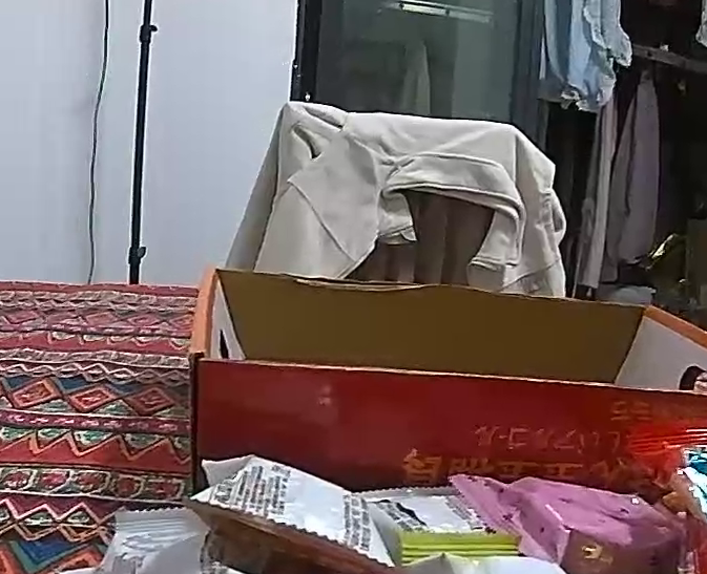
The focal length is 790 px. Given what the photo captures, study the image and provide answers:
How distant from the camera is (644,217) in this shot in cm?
356.6

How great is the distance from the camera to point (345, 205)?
1328 millimetres

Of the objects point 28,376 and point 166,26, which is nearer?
point 28,376

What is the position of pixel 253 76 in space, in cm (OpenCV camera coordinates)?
(-24.8, -55.8, 199.8)

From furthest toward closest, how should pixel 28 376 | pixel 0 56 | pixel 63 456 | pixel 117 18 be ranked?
1. pixel 117 18
2. pixel 0 56
3. pixel 28 376
4. pixel 63 456

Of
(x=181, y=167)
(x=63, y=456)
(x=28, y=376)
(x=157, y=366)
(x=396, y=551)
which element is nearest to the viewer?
(x=396, y=551)

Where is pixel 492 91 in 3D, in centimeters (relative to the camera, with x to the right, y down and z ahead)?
(40.8, -58.2, 224.7)

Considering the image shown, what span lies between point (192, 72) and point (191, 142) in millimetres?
181

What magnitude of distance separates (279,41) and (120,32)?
0.42 metres

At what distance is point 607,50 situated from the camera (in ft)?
8.74

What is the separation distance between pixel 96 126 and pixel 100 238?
283mm

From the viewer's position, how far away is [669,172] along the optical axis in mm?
3782

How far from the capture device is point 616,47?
2.67 meters

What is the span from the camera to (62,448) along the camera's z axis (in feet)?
1.22

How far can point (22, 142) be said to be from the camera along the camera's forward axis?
1469 mm

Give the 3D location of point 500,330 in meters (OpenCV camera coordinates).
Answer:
(0.105, 0.029, 0.555)

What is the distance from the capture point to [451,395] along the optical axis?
0.32m

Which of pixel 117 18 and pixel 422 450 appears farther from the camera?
pixel 117 18

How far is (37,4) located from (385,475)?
1512 mm

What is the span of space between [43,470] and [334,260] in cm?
98.7

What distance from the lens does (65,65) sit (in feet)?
5.50

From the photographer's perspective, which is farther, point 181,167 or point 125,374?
point 181,167

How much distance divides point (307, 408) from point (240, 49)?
180.9 cm
